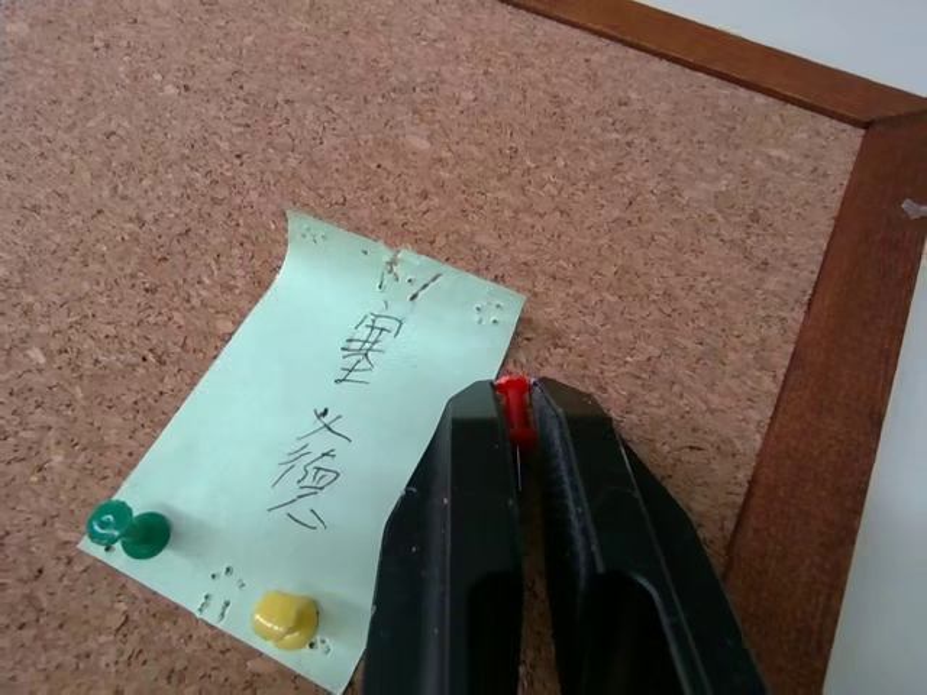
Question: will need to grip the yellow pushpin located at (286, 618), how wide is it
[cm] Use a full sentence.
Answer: To fit around the yellow pushpin located at (286, 618), the fingers should spread 1.0 cm.

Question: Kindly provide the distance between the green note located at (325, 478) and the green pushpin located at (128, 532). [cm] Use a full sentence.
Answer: The vector from the green note located at (325, 478) to the green pushpin located at (128, 532) has a length of 3.1 cm.

